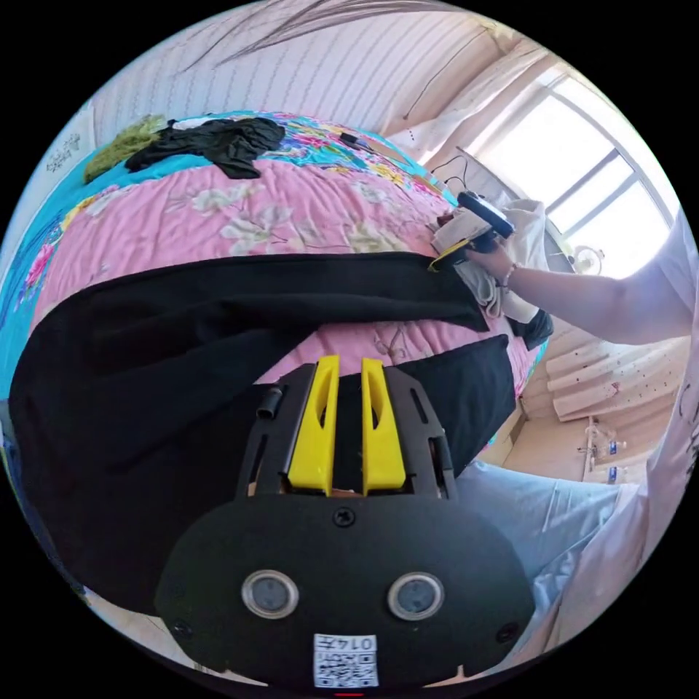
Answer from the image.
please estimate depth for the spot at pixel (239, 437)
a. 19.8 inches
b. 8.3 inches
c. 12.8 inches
b
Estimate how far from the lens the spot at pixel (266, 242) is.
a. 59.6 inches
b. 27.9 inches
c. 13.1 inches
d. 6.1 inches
c
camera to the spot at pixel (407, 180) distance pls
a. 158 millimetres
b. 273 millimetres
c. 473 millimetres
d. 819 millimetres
d
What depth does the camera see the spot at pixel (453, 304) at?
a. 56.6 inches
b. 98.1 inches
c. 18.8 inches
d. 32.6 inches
c
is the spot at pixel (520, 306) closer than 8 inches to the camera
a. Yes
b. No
b
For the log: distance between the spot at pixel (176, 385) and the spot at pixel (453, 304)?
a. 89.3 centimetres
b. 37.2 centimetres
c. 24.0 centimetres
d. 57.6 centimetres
d
